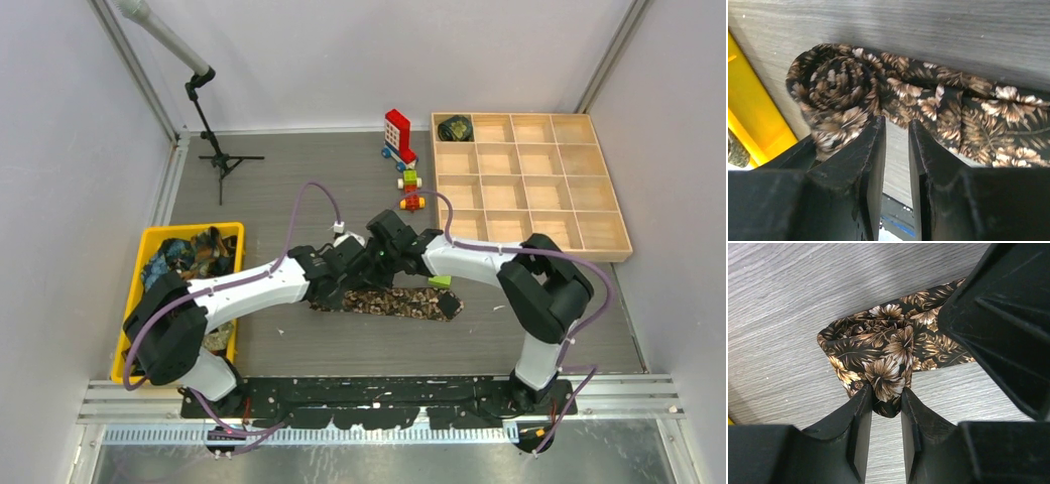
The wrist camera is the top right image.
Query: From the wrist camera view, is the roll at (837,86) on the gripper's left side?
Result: Yes
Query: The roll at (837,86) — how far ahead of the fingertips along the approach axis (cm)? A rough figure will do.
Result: 3 cm
